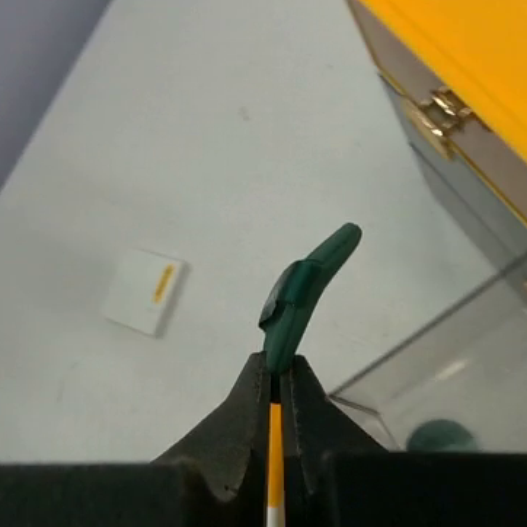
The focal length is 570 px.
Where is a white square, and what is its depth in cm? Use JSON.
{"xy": [144, 283], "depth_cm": 55.9}
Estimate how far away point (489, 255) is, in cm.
42.3
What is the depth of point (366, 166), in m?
0.511
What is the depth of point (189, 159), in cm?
60.2
